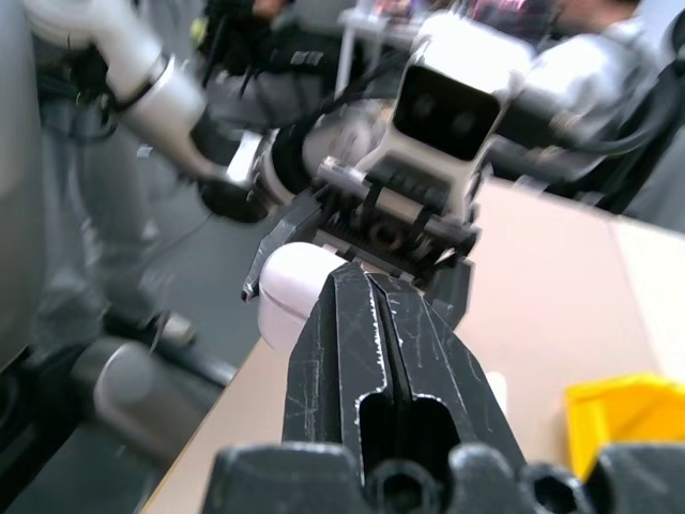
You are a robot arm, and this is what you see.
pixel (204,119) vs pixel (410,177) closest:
pixel (410,177)
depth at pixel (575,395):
0.310 meters
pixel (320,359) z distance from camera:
0.066 meters
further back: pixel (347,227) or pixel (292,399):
pixel (347,227)
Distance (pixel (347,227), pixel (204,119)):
0.205 meters
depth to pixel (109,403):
0.438 meters
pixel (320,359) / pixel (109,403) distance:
0.461 meters
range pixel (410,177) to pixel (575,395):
0.238 meters
